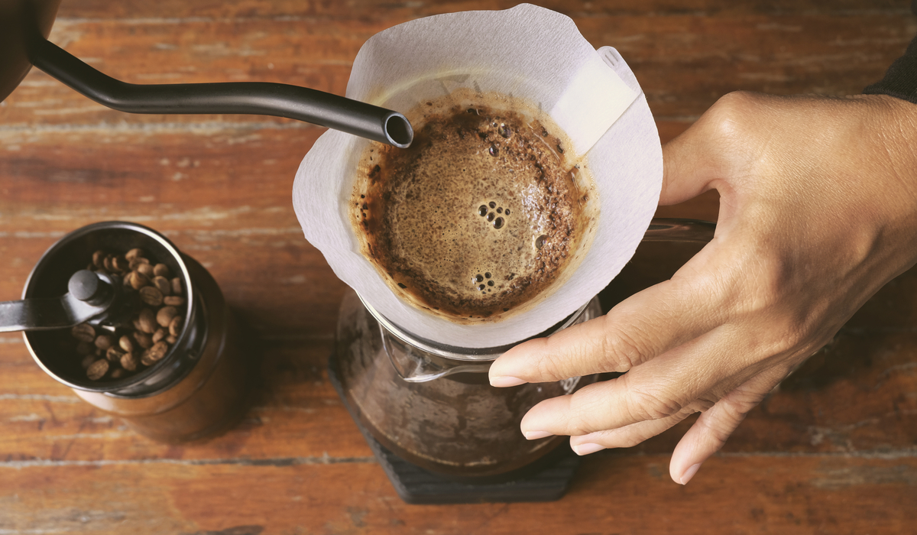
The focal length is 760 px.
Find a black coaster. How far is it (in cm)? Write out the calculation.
Pixel: (466, 492)
Edge pixels: (359, 431), (561, 495)
Apparent size = √((561 − 359)² + (495 − 431)²) = 212 px
Actual size ≈ 9.5 cm
Distance from the camera = focal length × actual size / apparent size = 760 × 9.5 / 212 = 34.1 cm
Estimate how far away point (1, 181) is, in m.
0.378
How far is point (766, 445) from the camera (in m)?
0.357
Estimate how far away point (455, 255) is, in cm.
26.5
